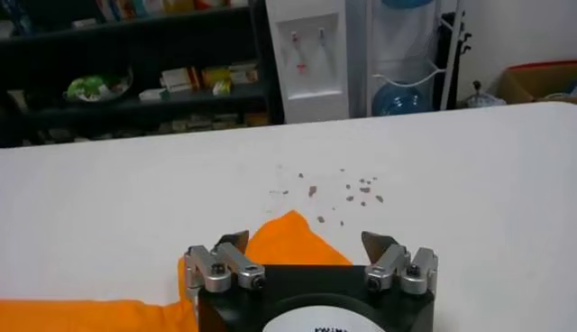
Measured in 3D, the distance from the surface at column 333, row 198 to the surface at column 162, row 209 is 18.8 cm.
Looking through the camera, the surface at column 494, row 95 is about 160.8 cm away.
The camera sees the surface at column 77, row 85 at a depth of 152.3 cm.
The segment joining the surface at column 77, row 85 and the surface at column 16, row 156 has a length of 128.8 cm.
Measured from the camera, the surface at column 75, row 144 is 49.4 cm away.
